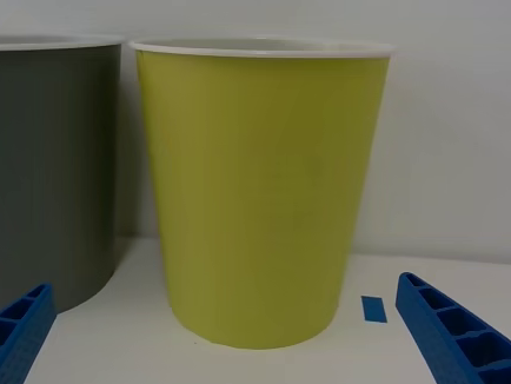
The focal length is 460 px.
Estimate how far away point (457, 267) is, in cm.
48.6
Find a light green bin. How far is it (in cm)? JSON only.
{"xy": [261, 192], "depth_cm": 31.4}
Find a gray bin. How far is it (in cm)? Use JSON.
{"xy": [28, 176], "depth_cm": 34.7}
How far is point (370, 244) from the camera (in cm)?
51.8
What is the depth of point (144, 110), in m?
0.350
